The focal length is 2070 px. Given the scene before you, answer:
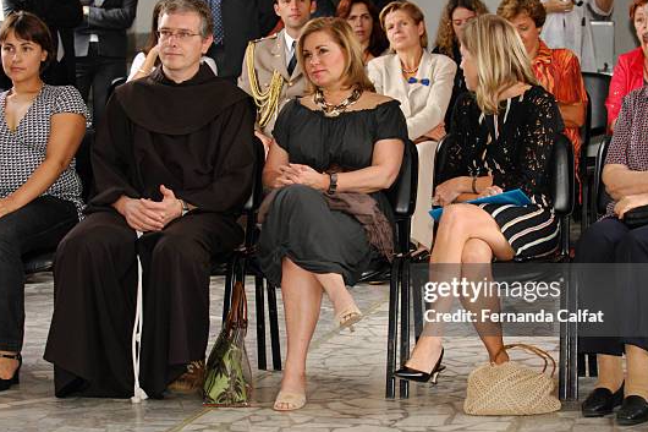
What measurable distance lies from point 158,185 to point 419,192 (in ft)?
6.16

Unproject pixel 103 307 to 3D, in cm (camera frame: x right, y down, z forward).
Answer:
(-75, 31, 702)

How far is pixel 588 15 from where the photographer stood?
12156 mm

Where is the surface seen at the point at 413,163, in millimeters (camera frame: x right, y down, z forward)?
(316, -185, 7254)

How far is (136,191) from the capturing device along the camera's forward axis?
7464 millimetres

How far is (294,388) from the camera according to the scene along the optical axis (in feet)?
22.1

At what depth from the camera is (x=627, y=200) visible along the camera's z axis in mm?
6748

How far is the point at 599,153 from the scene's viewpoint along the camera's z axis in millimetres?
7168

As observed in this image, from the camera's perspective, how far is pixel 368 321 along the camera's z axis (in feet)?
28.9

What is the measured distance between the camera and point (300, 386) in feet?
22.2

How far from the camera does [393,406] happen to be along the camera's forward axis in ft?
22.0

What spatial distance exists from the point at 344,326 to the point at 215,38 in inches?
196

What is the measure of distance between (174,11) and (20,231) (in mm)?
969

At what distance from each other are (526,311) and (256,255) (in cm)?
236

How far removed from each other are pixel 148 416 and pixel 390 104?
147 centimetres

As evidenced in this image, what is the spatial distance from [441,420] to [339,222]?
2.70 ft

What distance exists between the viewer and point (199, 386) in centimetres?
709

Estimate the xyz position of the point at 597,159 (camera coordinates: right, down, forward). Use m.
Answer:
(0.95, -0.20, 7.19)
